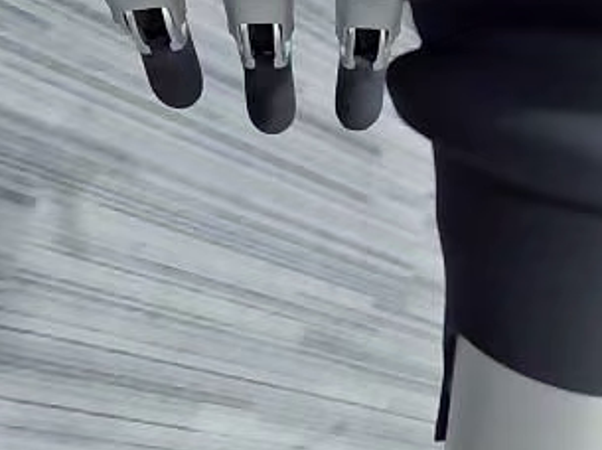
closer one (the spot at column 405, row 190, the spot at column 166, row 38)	The spot at column 166, row 38.
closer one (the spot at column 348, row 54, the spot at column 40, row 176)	The spot at column 348, row 54.
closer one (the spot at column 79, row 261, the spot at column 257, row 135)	The spot at column 79, row 261.
